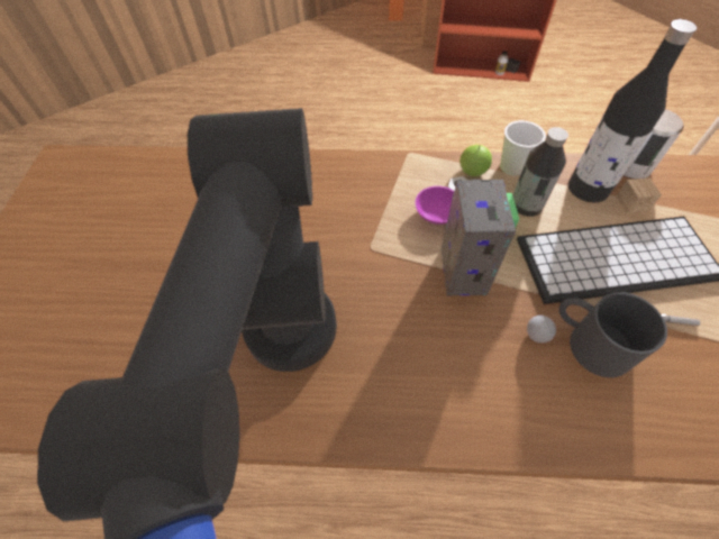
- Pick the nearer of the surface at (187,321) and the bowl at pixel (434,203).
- the surface at (187,321)
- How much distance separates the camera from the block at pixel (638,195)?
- 758 mm
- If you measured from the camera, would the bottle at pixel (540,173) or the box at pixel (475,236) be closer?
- the box
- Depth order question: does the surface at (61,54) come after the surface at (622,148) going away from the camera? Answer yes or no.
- yes
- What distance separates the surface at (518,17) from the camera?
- 2344 mm
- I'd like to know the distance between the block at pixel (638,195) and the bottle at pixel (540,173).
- 198 mm
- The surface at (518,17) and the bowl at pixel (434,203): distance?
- 2090 mm
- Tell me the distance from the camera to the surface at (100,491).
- 312 mm
